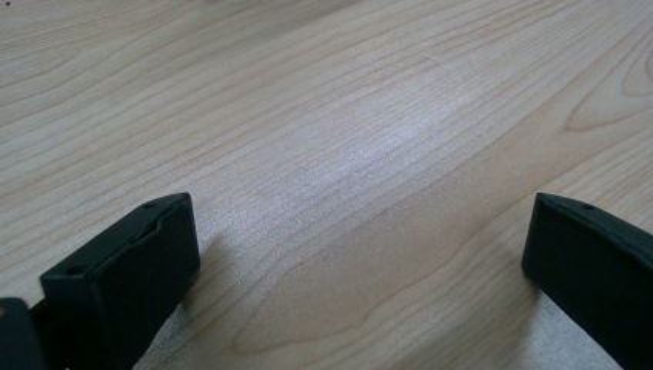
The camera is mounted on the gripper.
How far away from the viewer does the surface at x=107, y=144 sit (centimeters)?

11.4 cm

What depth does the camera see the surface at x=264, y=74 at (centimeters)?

12.8 cm

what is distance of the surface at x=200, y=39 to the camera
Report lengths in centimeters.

13.7 cm

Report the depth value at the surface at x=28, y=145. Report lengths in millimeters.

114 mm

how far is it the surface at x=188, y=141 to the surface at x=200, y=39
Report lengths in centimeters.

5.1 cm

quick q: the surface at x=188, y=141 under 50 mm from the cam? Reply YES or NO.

NO

